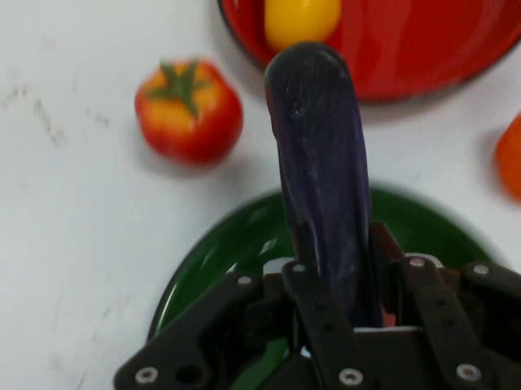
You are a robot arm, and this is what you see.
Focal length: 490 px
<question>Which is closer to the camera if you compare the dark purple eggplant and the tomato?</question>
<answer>The nearer one is the dark purple eggplant.</answer>
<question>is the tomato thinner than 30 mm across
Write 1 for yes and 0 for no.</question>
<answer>0</answer>
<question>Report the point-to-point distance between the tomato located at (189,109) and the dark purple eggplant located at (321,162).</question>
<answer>Just about 134 mm.</answer>
